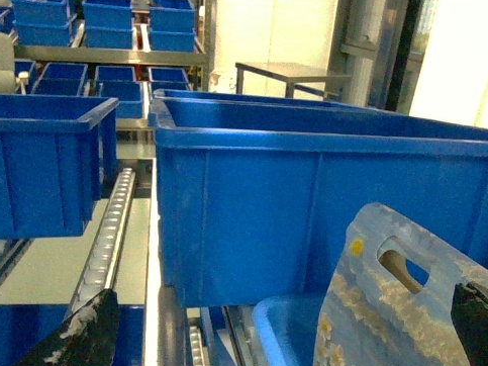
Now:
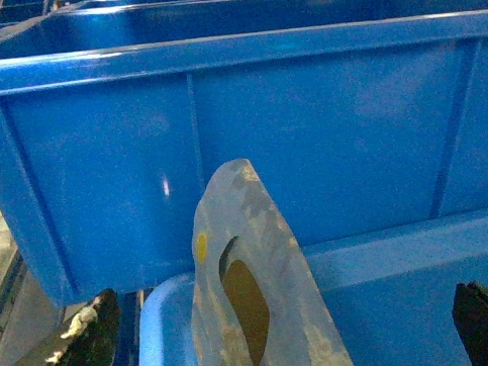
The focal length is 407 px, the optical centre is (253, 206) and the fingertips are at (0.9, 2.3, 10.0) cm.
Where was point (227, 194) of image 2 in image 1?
[377, 217]
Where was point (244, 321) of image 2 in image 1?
[399, 277]
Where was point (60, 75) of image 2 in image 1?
[251, 142]
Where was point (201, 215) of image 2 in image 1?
[354, 230]
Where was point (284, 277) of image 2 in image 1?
[433, 248]
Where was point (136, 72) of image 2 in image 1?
[295, 148]
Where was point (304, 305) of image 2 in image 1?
[454, 256]
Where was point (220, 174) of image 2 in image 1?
[367, 208]
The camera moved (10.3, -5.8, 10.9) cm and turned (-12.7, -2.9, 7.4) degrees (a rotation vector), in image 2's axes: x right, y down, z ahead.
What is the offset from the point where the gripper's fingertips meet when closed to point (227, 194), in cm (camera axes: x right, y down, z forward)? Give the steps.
Match in image 1: (377, 217)
Lens distortion: small
Without the rotation = (377, 217) rotated by (12.7, 2.9, -7.4) degrees = (398, 107)
Parallax in x = 398 - 227 = 171 px
Pixels from centre = 398 - 253 = 145 px
Depth = (focal length × move right - pixels from centre × move ahead) / parallax = (407 × 10.3 - 145 × 10.9) / 171 = (4192.1 - 1580.5) / 171 = 2611.6 / 171 = 15.3 cm
Right of the camera = (x - centre x) × depth / focal length = (227 - 253) × 15.3 / 407 = -1.0 cm
Down from the camera = (y - centre y) × depth / focal length = (194 - 206) × 15.3 / 407 = -0.5 cm
Offset = (right, down, depth) - fingertips = (-1.0, -0.5, 15.3) - (0.9, 2.3, 10.0) = (-1.9, -2.8, 5.3) cm
Is that point where the fingertips would close? no
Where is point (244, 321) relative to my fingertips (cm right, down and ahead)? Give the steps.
Match in image 1: (399, 277)
Lens distortion: small
Without the rotation = (399, 277) rotated by (12.7, 2.9, -7.4) degrees = (424, 166)
Parallax in x = 424 - 244 = 180 px
Pixels from centre = 424 - 253 = 171 px
Depth = (focal length × move right - pixels from centre × move ahead) / parallax = (407 × 10.3 - 171 × 10.9) / 180 = (4192.1 - 1863.9) / 180 = 2328.2 / 180 = 12.9 cm
Right of the camera = (x - centre x) × depth / focal length = (244 - 253) × 12.9 / 407 = -0.3 cm
Down from the camera = (y - centre y) × depth / focal length = (321 - 206) × 12.9 / 407 = 3.6 cm
Offset = (right, down, depth) - fingertips = (-0.3, 3.6, 12.9) - (0.9, 2.3, 10.0) = (-1.2, 1.3, 2.9) cm
Is that point where the fingertips would close? no
